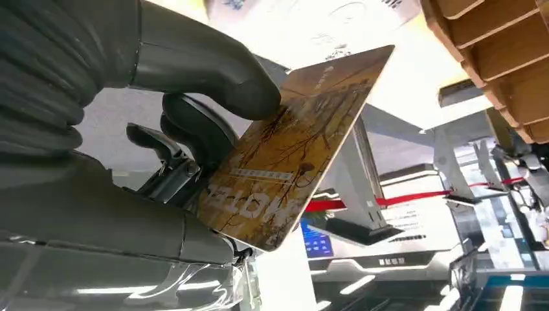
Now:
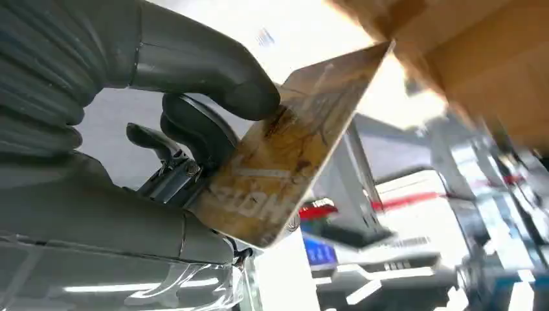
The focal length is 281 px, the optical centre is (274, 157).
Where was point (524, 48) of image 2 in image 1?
out of view
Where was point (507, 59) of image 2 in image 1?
out of view
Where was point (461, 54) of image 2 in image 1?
[529, 82]
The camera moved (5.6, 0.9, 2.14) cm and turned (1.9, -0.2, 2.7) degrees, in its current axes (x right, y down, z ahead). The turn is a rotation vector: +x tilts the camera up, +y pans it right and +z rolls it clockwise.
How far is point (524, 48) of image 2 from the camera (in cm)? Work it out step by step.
Same point in image 1: out of view, so can't triangulate
Depth ≈ 13.7 cm
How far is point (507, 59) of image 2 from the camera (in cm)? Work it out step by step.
Same point in image 1: out of view, so can't triangulate
Depth ≈ 14.2 cm
